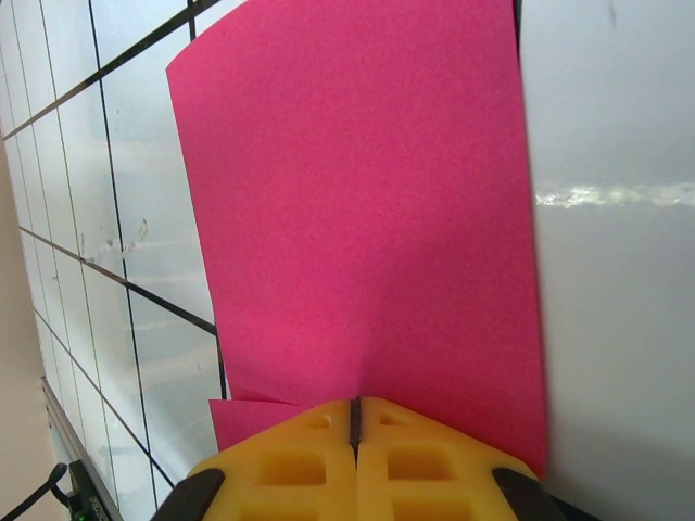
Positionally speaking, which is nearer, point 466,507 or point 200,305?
point 466,507

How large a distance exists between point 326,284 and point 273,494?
0.154ft

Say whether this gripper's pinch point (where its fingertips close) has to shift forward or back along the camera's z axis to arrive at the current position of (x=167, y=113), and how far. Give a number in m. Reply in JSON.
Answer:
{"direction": "forward", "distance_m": 0.055}

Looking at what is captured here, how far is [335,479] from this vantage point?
0.201 ft

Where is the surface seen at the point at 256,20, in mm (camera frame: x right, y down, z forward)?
(-21, -56, 98)

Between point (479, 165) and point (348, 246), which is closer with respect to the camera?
point (479, 165)

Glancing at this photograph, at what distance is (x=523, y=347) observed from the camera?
6.5 centimetres

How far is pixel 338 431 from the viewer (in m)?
0.07

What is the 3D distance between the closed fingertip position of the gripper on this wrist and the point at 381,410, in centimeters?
1.3

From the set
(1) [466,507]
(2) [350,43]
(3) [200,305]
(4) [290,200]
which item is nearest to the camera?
(1) [466,507]

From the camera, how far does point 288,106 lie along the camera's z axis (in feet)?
0.31

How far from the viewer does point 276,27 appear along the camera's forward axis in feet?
0.31

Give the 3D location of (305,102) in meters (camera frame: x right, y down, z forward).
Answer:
(-0.009, -0.034, 0.091)

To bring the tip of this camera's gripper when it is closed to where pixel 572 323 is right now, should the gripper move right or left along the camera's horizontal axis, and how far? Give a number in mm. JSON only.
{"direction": "right", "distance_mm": 30}

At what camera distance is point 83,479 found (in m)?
0.41

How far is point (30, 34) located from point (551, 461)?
0.39 meters

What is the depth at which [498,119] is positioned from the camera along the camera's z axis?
6.2 centimetres

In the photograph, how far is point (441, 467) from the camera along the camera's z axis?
0.07 m

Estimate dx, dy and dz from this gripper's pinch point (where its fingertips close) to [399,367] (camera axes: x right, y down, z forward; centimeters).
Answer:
(0.8, -1.4, -0.9)

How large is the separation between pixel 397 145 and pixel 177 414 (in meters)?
0.17

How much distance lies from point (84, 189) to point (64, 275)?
128mm

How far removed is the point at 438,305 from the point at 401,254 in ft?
0.04

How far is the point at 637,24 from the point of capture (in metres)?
0.05

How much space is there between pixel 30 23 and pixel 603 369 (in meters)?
0.38

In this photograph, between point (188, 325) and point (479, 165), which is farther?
point (188, 325)

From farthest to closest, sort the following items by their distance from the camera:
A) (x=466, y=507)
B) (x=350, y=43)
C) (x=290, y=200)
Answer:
(x=290, y=200)
(x=350, y=43)
(x=466, y=507)

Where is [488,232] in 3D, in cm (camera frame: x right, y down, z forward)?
(2.2, -0.5, 6.6)
